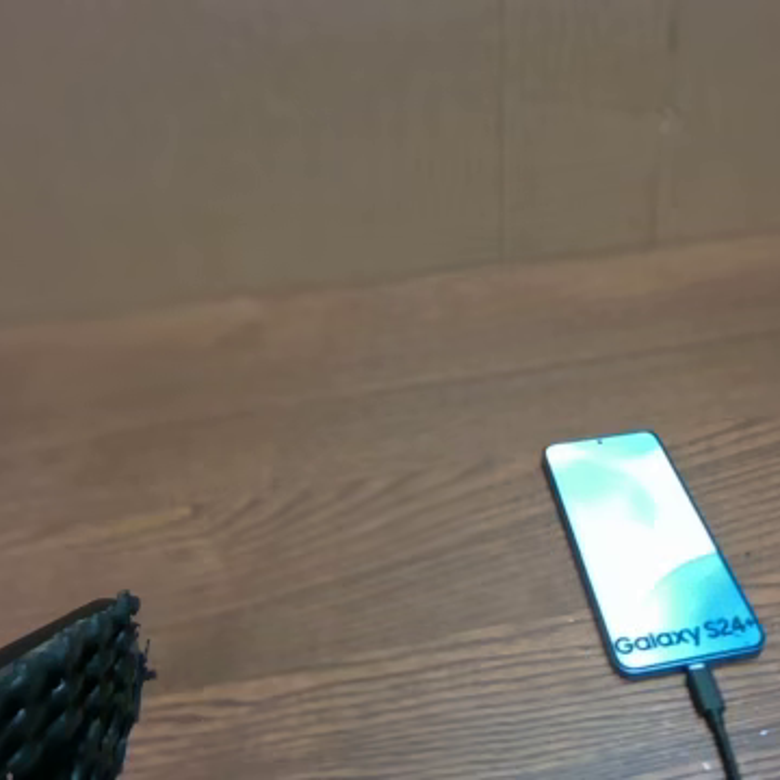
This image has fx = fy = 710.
Estimate the straight-line distance from the gripper tips to the phone at pixel column 677, row 616.
roughly 0.279 m
